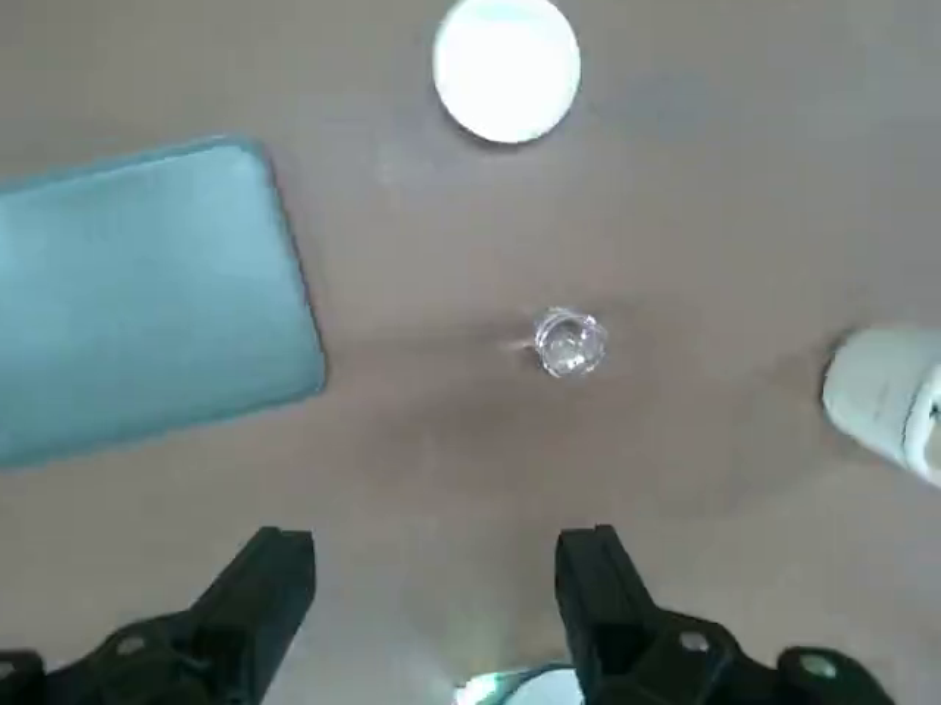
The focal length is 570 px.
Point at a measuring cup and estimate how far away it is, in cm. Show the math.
Location: (568, 344)
Edges: (543, 317), (594, 368)
Size in the image = sqrt((594 - 543)**2 + (368 - 317)**2) = 72 px
Physical size ~ 7.6 cm
Depth = focal length * physical size / size in the image = 570 * 7.6 / 72 = 60.2 cm
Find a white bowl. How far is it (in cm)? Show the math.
Location: (509, 66)
Edges: (433, 71), (580, 71)
Size in the image = 580 - 433 = 147 px
Physical size ~ 12.3 cm
Depth = focal length * physical size / size in the image = 570 * 12.3 / 147 = 47.7 cm
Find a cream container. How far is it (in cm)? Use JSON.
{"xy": [891, 401], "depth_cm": 51.1}
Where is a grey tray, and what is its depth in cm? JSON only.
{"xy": [146, 295], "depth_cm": 52.2}
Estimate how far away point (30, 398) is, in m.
0.54
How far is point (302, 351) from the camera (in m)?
0.55
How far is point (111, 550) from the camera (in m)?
0.58
